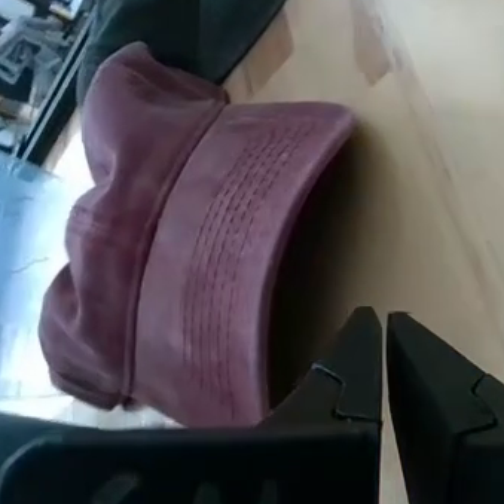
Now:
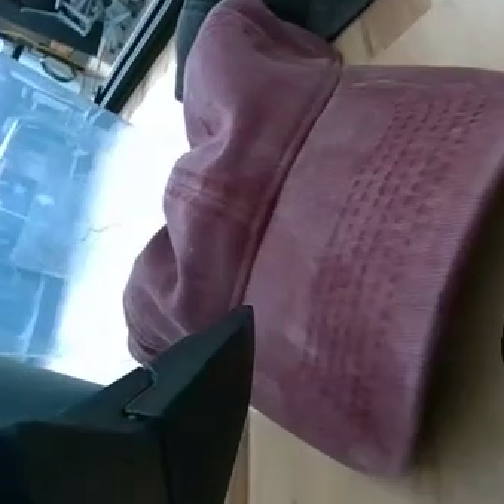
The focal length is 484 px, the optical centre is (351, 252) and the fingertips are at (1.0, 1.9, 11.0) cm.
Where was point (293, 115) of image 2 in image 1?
[169, 152]
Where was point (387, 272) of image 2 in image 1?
[229, 273]
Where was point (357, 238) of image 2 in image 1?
[210, 249]
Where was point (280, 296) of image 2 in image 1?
[161, 307]
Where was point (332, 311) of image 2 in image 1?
[197, 312]
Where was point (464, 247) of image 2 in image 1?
[281, 246]
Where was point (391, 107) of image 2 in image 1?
[245, 140]
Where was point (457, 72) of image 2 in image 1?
[304, 106]
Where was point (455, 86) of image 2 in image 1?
[295, 119]
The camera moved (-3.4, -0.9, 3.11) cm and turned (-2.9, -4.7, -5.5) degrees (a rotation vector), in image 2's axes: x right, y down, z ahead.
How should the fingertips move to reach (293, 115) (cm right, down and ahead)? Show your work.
In image 1: (169, 152)
Lens distortion: small
Without the rotation = (169, 152) rotated by (2.9, 4.7, 5.5) degrees = (222, 114)
Disparity in x = 222 - 293 = -71 px
Pixels from centre = 222 - 351 = -129 px
Depth = (focal length × move right - pixels from centre × move ahead) / disparity = (484 × (-3.4) - (-129) × 3.11) / (-71) = (-1645.6 - (-401.19)) / (-71) = -1244.41 / (-71) = 17.5 cm
Right of the camera = (x - centre x) × depth / focal length = (293 - 351) × 17.5 / 484 = -2.1 cm
Down from the camera = (y - centre y) × depth / focal length = (115 - 252) × 17.5 / 484 = -5.0 cm
From the fingertips = (right, down, depth) - fingertips = (-2.1, -5.0, 17.5) - (1.0, 1.9, 11.0) = (-3.1, -6.9, 6.5) cm
If I closed now, would that point be between the fingertips? no
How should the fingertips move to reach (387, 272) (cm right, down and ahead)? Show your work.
In image 1: (229, 273)
Lens distortion: small
Without the rotation = (229, 273) rotated by (2.9, 4.7, 5.5) degrees = (270, 239)
Disparity in x = 270 - 387 = -117 px
Pixels from centre = 270 - 351 = -81 px
Depth = (focal length × move right - pixels from centre × move ahead) / disparity = (484 × (-3.4) - (-81) × 3.11) / (-117) = (-1645.6 - (-251.91)) / (-117) = -1393.69 / (-117) = 11.9 cm
Right of the camera = (x - centre x) × depth / focal length = (387 - 351) × 11.9 / 484 = 0.9 cm
Down from the camera = (y - centre y) × depth / focal length = (272 - 252) × 11.9 / 484 = 0.5 cm
From the fingertips = (right, down, depth) - fingertips = (0.9, 0.5, 11.9) - (1.0, 1.9, 11.0) = (-0.1, -1.4, 0.9) cm
If I closed now, would that point be between the fingertips? maybe
